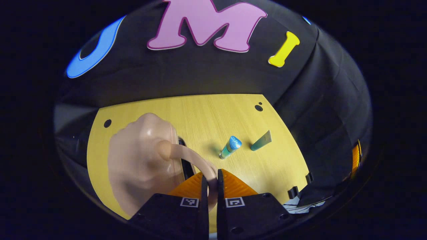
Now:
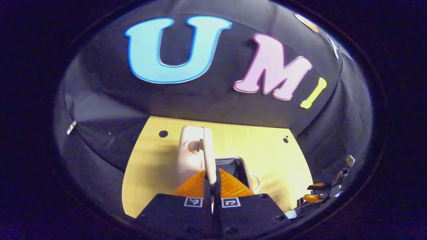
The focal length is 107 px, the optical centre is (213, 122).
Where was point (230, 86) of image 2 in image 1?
[145, 48]
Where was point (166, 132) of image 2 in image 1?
[110, 121]
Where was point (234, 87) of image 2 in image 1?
[148, 46]
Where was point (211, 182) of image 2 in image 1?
on the gripper
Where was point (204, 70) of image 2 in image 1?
[113, 42]
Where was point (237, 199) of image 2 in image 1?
on the gripper
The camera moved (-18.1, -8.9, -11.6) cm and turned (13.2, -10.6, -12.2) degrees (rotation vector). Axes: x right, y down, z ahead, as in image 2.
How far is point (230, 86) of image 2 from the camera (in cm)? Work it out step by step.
In image 1: (145, 48)
Lens distortion: too large to triangulate
Depth by eye ≈ 39.1 cm
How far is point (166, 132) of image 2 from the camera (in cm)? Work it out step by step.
In image 1: (110, 121)
Lens distortion: too large to triangulate
Depth by eye ≈ 56.8 cm
